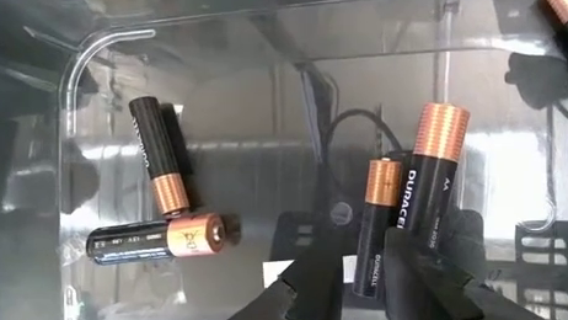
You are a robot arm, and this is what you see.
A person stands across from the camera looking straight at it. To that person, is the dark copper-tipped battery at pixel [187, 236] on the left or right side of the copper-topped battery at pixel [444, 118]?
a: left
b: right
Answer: b
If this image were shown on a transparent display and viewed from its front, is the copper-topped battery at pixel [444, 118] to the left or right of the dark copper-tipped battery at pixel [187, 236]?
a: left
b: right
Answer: b
